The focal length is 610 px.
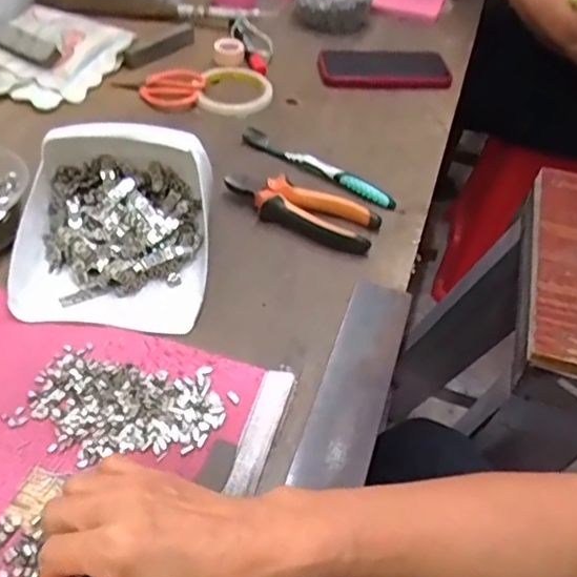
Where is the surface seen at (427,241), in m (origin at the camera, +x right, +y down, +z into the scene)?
(0.366, -0.125, 1.627)

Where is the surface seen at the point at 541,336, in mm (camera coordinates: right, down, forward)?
(229, 44, 561)

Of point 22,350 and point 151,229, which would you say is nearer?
point 22,350

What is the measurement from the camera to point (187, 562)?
0.980 feet

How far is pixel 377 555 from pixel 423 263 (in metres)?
1.307

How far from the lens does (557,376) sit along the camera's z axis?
0.559m

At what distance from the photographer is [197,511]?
31.6cm

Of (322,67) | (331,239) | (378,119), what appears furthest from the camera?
(322,67)

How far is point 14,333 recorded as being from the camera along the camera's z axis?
0.462 metres

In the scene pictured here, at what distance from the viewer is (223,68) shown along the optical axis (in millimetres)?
764

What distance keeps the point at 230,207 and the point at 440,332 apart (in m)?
0.524

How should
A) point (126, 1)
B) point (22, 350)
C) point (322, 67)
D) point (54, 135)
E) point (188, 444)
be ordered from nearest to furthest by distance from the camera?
point (188, 444) < point (22, 350) < point (54, 135) < point (322, 67) < point (126, 1)

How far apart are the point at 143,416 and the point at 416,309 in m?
1.165

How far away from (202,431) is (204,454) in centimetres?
1.6

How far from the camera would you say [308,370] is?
47.2 cm

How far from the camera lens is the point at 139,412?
418 mm

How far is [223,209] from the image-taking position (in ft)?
1.919

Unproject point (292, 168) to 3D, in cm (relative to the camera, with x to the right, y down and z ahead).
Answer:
(0.4, -12.9, 66.1)

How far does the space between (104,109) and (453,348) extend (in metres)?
0.643

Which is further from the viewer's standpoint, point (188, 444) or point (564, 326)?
point (564, 326)

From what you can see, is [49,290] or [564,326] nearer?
[49,290]

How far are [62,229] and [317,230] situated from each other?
0.223m

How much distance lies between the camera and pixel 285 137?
0.673 metres
